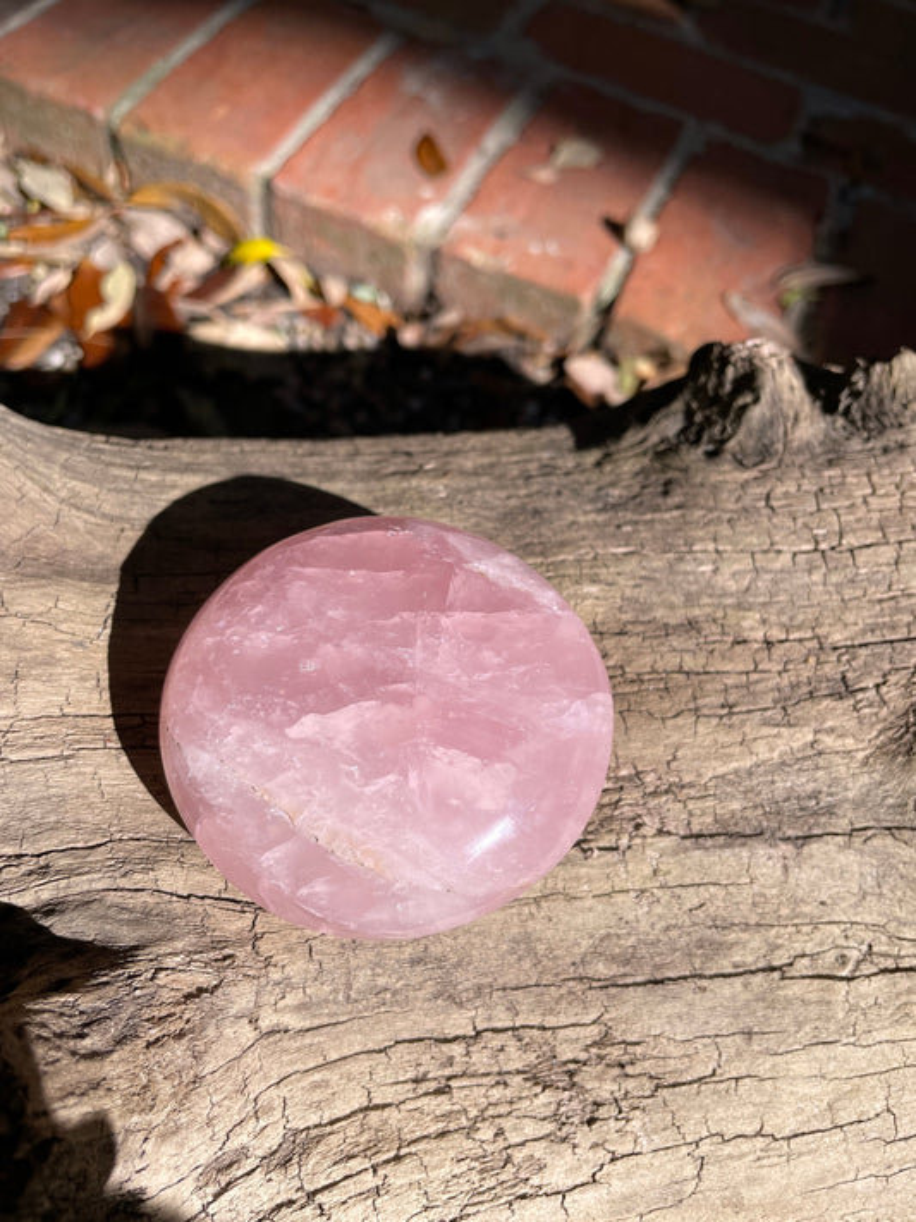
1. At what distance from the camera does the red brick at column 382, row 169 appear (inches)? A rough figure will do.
From the lens, the red brick at column 382, row 169 is about 39 in away.
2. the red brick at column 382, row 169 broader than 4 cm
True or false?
true
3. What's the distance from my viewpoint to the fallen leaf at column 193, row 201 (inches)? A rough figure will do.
From the lens, the fallen leaf at column 193, row 201 is about 39 in away.
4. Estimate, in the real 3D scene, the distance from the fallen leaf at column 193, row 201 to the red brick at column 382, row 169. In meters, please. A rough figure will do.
The distance of the fallen leaf at column 193, row 201 from the red brick at column 382, row 169 is about 0.11 m.
